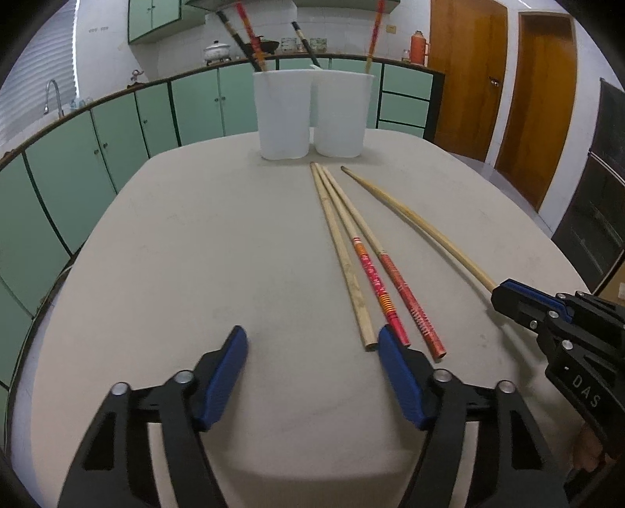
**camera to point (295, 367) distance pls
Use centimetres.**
The depth is 11.3 centimetres.

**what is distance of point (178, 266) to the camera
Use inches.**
The depth is 6.3 inches.

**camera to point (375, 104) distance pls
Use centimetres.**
It's 139.1 centimetres away.

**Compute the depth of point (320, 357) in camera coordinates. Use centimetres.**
11.7 centimetres.

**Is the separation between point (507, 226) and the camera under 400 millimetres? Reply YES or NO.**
YES.

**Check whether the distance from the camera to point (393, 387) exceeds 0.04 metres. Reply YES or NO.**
YES.

